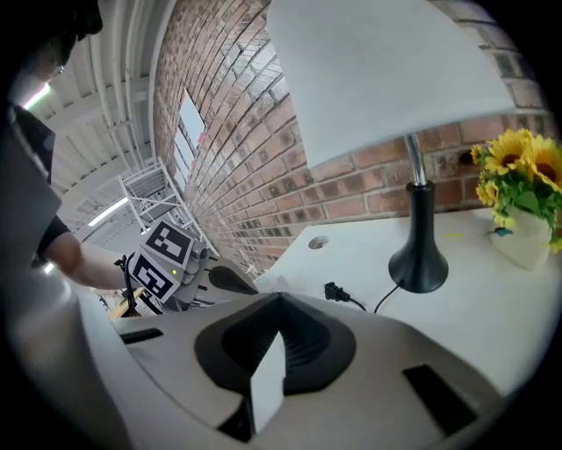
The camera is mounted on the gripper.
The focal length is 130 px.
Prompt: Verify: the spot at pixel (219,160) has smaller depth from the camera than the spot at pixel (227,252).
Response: Yes

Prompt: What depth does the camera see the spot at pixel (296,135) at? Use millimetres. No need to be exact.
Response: 314 mm

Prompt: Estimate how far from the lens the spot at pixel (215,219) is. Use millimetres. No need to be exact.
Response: 1057 mm

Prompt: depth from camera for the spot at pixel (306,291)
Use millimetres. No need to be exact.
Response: 227 mm

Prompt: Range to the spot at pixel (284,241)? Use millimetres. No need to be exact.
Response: 610 mm

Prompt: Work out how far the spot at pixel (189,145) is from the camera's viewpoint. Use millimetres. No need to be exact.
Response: 690 mm

